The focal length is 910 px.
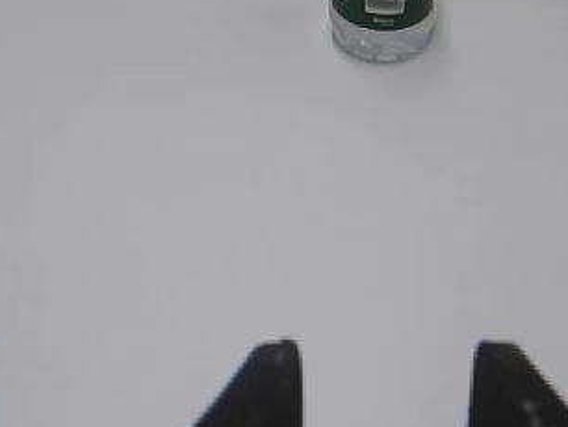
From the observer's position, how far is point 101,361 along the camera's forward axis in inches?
15.32

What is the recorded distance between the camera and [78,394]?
380mm

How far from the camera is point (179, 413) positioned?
1.224 feet

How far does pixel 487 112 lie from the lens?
47.3 centimetres

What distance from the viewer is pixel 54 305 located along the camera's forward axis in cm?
40.7

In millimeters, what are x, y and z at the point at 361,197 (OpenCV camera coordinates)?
(37, -8, 439)

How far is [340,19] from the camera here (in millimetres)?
490

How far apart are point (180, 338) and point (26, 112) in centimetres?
16.3

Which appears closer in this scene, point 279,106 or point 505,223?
point 505,223

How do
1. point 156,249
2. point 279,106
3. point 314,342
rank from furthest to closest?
1. point 279,106
2. point 156,249
3. point 314,342

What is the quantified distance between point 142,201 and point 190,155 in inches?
1.41

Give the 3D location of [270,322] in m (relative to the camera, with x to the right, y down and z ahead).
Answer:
(-0.006, 0.047, 0.397)

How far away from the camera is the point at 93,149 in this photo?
0.46 meters

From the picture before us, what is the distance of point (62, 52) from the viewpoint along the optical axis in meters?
0.51

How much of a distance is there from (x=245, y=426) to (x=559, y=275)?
1.106 feet

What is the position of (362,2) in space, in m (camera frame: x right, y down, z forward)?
(0.041, -0.110, 0.470)

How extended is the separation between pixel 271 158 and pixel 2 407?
0.17 meters

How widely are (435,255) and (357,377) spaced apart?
73 mm

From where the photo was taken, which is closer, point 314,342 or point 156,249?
point 314,342

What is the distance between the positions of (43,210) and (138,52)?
115 millimetres

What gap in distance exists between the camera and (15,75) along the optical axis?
0.50 metres

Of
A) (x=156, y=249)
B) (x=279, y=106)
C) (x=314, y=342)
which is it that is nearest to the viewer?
(x=314, y=342)
